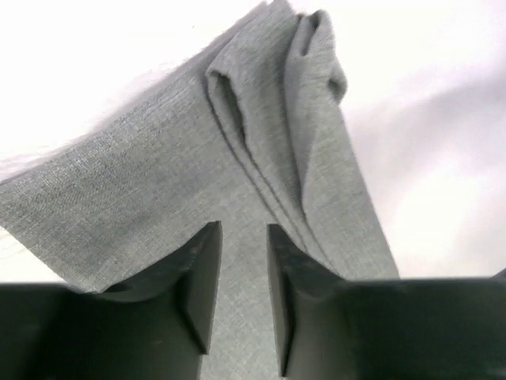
The fingertips would come level with the thin grey cloth napkin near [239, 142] after a forward move of 5.9 centimetres.
To be in line with the thin grey cloth napkin, the fingertips should slide 0.3 centimetres left.
